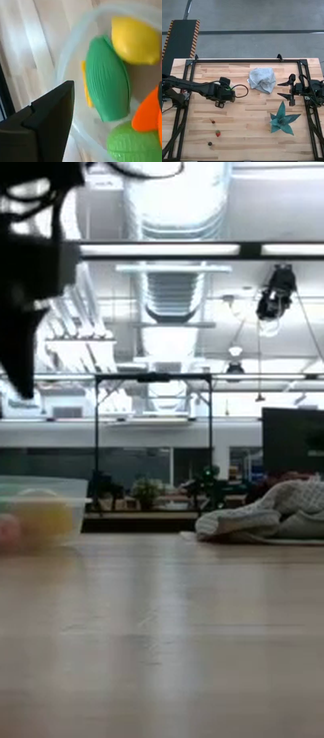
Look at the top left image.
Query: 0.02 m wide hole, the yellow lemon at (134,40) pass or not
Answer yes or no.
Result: No.
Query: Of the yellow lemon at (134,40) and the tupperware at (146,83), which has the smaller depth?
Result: The yellow lemon.
